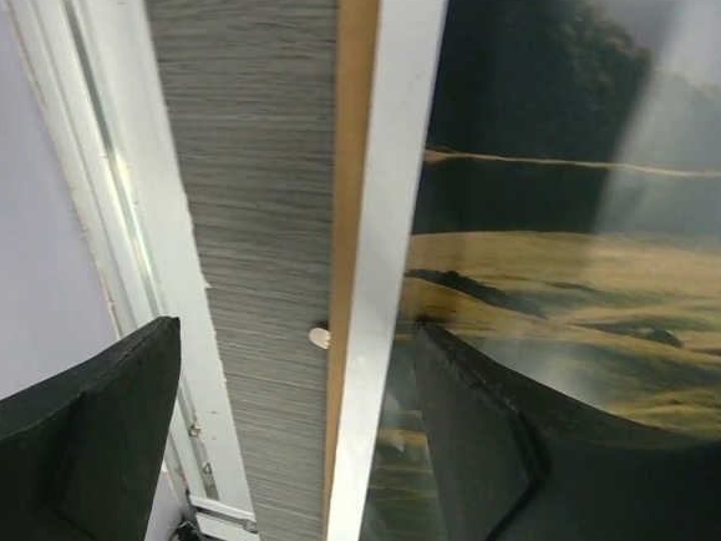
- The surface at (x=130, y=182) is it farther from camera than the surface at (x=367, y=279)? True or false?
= True.
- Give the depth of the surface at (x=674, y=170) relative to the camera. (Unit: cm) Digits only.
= 11.5
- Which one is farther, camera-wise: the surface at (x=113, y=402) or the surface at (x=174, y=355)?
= surface at (x=174, y=355)
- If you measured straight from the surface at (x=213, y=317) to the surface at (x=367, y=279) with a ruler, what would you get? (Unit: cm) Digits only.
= 6.1
